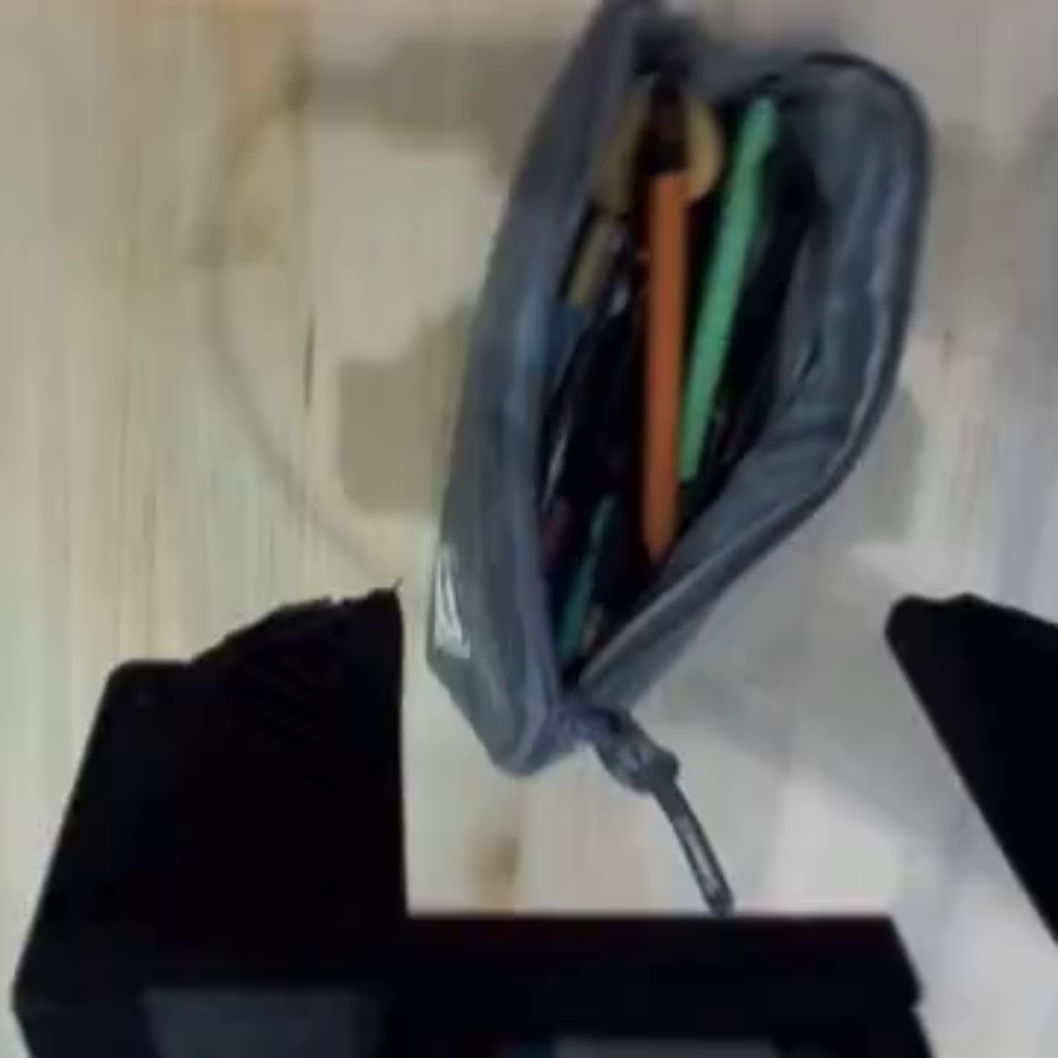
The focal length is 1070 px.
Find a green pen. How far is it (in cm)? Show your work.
Position in the image: (756, 133)
Edges: (682, 480), (766, 98)
Size in pixels = sqrt((766 - 682)^2 + (480 - 98)^2) = 391 px
Actual size: about 11.1 cm
Depth = focal length * actual size / size in pixels = 1070 * 11.1 / 391 = 30.4 cm
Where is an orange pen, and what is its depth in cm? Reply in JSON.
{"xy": [665, 148], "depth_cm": 30.5}
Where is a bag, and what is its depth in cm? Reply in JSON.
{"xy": [856, 116], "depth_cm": 28.1}
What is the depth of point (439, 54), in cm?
34.4
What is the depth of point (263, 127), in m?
0.36
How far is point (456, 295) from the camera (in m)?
0.36
